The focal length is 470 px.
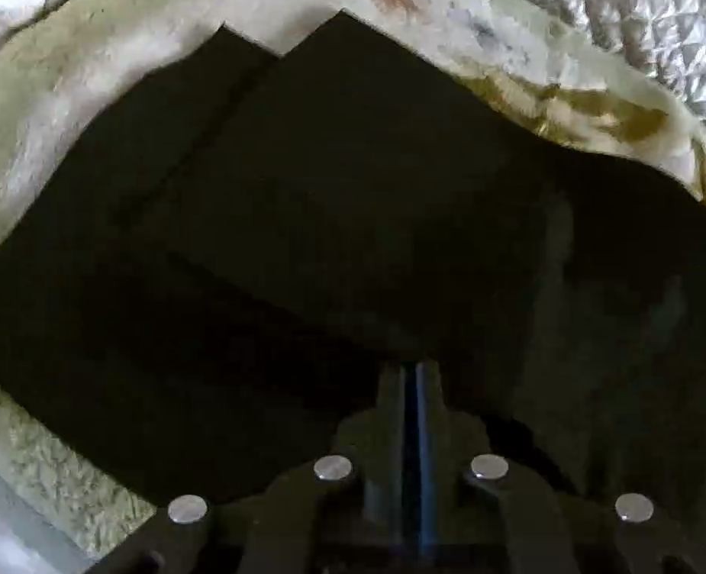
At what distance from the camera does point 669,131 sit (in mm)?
308

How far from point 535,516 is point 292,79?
17.3cm

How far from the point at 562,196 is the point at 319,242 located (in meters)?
0.122

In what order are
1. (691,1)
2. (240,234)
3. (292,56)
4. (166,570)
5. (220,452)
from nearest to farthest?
(166,570)
(220,452)
(240,234)
(292,56)
(691,1)

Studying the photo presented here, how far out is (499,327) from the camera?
0.518ft

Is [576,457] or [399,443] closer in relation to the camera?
[399,443]

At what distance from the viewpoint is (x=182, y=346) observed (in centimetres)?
12.0

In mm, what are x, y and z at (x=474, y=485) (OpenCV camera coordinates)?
(20, 34, 74)

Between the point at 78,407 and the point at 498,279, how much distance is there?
0.472ft

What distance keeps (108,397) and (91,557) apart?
4.3 centimetres

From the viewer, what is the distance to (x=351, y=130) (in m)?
0.174

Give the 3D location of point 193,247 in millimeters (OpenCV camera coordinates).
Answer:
(-47, -11, 132)

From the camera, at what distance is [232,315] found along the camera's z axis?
128 millimetres

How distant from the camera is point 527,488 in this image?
2.75 inches

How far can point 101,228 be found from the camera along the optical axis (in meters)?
0.124

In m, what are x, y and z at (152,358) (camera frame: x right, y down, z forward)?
(-0.053, 0.019, 0.115)

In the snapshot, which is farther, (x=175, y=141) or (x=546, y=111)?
(x=546, y=111)

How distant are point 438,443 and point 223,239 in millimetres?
86

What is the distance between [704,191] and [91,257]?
407 mm

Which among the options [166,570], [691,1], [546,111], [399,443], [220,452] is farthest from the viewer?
[691,1]

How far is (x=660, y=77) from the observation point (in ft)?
1.243

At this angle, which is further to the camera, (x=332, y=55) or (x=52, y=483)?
(x=332, y=55)

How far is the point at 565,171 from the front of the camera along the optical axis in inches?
8.29
